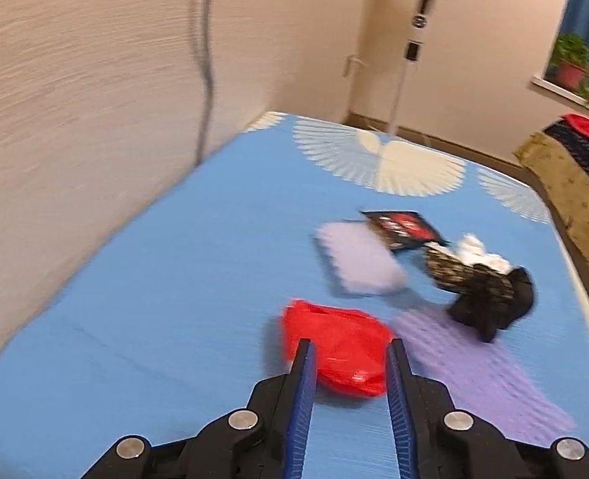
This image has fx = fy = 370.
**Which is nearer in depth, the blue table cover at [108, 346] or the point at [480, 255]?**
The blue table cover at [108, 346].

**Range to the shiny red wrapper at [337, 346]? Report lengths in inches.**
8.7 in.

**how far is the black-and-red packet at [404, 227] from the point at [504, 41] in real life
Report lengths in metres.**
1.389 m.

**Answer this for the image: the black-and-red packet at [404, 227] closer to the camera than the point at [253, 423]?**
No.

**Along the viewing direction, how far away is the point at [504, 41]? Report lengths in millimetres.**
1215 mm.

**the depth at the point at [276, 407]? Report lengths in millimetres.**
84 mm.

